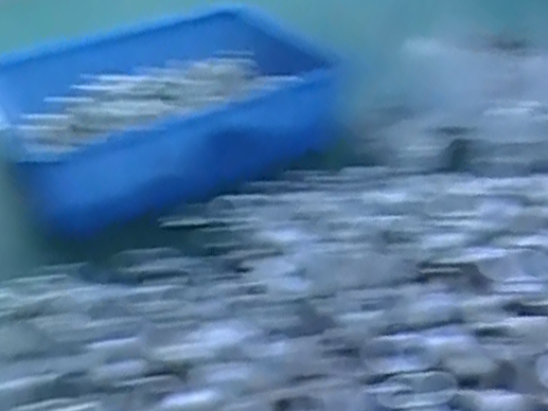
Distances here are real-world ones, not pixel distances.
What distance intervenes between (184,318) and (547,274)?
222 mm

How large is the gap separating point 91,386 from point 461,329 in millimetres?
219

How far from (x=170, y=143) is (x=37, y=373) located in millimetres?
233

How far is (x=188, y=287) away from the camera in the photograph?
0.517m

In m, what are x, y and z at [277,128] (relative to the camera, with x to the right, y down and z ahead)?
(0.003, -0.066, 0.635)

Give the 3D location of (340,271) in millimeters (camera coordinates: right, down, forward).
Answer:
(43, 43, 478)

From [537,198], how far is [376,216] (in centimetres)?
11.1

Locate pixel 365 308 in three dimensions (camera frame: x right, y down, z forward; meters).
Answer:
(0.057, 0.064, 0.456)

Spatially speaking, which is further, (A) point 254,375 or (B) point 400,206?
(B) point 400,206

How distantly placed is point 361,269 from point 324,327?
49mm

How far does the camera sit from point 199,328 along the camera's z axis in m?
0.450

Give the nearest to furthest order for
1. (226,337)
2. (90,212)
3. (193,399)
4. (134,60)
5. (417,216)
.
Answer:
(193,399), (226,337), (417,216), (90,212), (134,60)

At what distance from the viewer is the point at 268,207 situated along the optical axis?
1.894 ft

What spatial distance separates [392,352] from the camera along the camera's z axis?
1.444 feet

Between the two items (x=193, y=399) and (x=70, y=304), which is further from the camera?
(x=70, y=304)

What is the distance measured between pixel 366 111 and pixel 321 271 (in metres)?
0.233

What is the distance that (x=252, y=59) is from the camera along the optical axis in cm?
76.1

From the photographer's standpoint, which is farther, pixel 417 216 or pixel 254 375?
pixel 417 216

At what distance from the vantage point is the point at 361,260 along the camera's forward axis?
480 millimetres

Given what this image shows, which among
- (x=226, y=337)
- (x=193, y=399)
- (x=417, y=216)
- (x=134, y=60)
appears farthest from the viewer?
(x=134, y=60)

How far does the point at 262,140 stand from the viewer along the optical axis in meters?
0.628

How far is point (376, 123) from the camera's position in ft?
2.168

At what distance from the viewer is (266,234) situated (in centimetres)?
54.1
